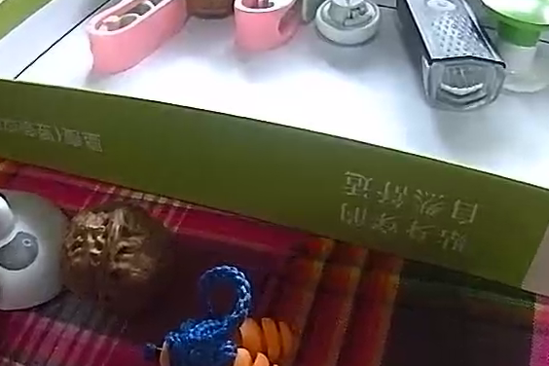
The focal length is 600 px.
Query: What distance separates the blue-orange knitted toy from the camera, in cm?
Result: roughly 12.4 cm
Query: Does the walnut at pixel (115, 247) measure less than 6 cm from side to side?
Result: yes
